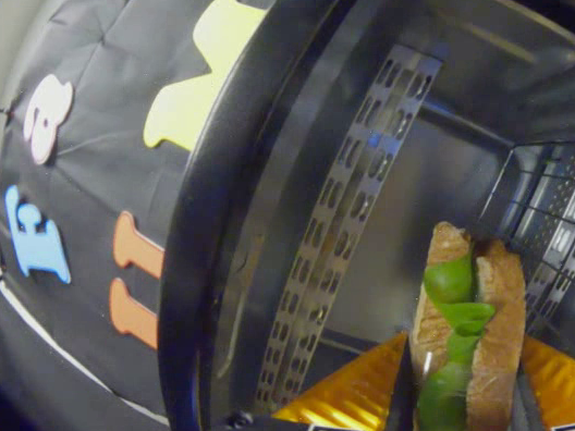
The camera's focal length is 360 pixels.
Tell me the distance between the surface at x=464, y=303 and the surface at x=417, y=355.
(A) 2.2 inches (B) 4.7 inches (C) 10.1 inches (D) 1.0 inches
(D) 1.0 inches
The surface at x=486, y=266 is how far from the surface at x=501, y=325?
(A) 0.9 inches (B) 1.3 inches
(A) 0.9 inches
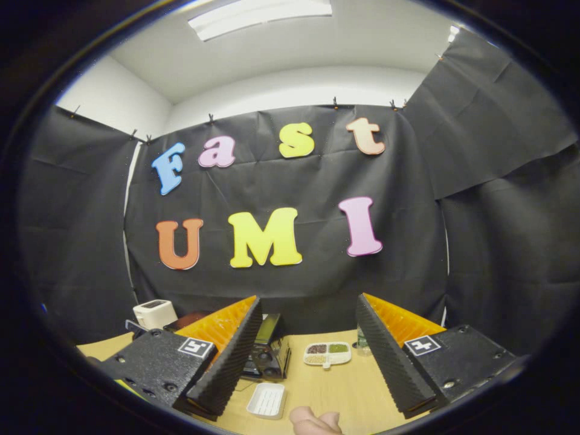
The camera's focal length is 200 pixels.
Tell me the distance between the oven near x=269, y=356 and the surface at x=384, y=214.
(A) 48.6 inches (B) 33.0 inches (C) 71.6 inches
(B) 33.0 inches
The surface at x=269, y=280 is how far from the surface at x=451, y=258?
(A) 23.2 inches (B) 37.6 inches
(B) 37.6 inches
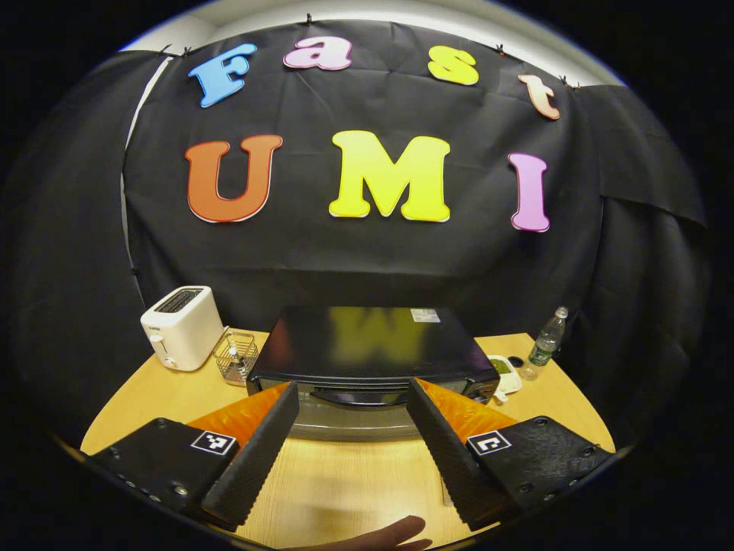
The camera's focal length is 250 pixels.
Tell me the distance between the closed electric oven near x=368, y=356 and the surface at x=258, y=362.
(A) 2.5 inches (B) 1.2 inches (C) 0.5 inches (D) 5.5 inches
(D) 5.5 inches
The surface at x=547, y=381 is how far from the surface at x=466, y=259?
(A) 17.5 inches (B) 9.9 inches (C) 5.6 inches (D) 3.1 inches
(A) 17.5 inches
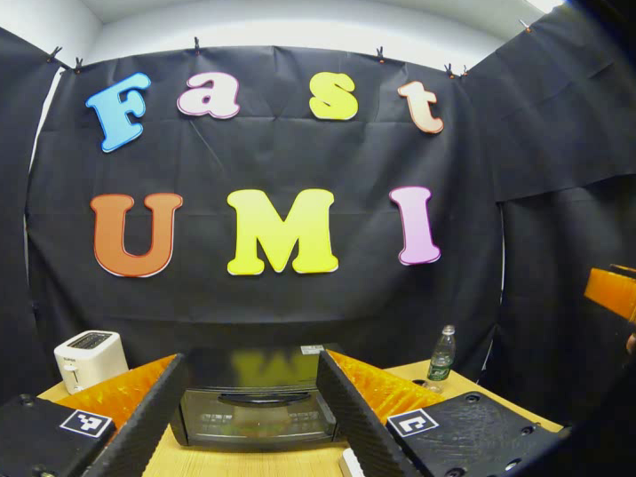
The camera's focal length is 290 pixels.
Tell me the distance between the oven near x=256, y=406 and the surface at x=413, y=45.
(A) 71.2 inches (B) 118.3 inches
(A) 71.2 inches
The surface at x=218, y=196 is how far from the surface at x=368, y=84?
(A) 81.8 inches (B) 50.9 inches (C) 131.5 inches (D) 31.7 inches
(D) 31.7 inches
